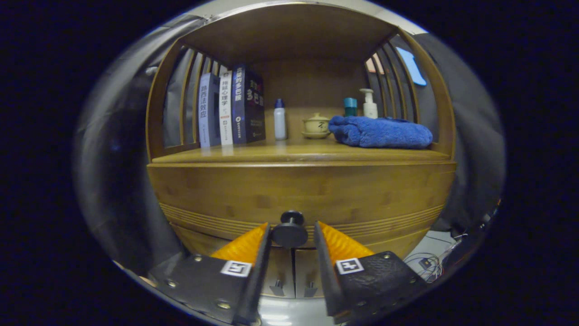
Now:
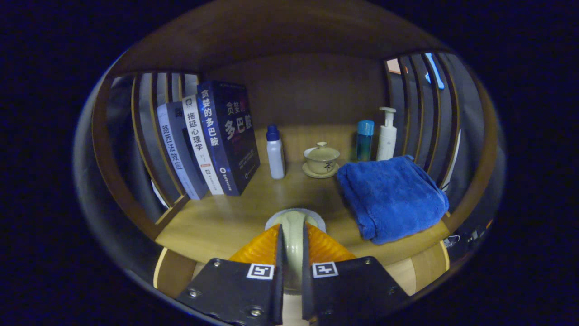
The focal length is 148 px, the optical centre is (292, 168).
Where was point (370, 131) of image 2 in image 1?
[354, 105]
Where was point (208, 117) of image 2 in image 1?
[238, 83]
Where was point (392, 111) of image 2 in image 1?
[370, 91]
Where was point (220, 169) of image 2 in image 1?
[236, 118]
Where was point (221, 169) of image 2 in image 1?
[237, 118]
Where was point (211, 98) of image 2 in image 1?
[243, 72]
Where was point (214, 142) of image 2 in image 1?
[238, 98]
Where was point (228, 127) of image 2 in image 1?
[249, 93]
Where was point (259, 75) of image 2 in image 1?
[273, 72]
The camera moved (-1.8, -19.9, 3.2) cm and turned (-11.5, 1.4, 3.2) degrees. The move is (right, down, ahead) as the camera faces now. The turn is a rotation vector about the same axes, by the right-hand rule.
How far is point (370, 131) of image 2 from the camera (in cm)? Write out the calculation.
In image 1: (354, 105)
Lens distortion: too large to triangulate
Depth by eye ≈ 28.9 cm
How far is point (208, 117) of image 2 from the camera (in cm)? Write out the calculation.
In image 1: (238, 83)
Lens distortion: too large to triangulate
Depth by eye ≈ 21.2 cm
